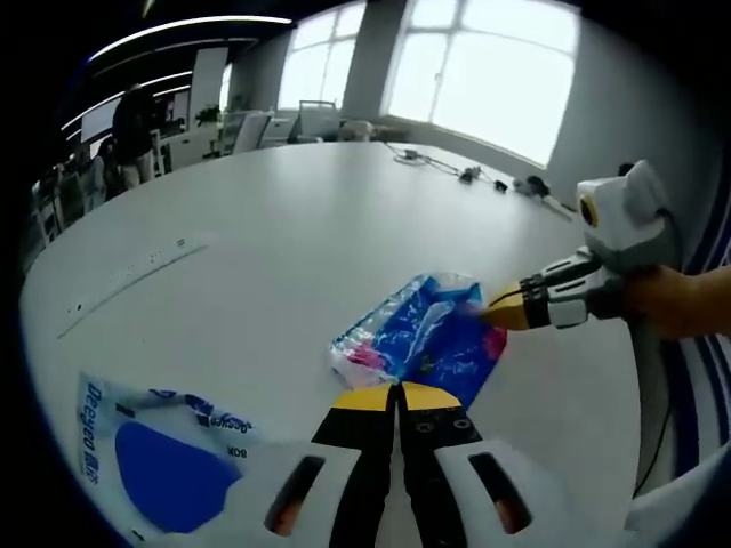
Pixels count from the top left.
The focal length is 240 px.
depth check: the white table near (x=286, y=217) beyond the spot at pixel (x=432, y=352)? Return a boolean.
True
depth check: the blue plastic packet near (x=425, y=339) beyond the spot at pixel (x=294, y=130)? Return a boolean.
False
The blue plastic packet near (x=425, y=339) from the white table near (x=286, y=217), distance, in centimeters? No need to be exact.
Around 27 cm.
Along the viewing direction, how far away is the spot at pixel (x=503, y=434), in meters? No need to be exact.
Maybe 0.14 m.
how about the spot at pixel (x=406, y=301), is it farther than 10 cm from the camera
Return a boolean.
True
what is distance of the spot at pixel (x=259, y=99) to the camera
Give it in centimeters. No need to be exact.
It's 319 cm away.
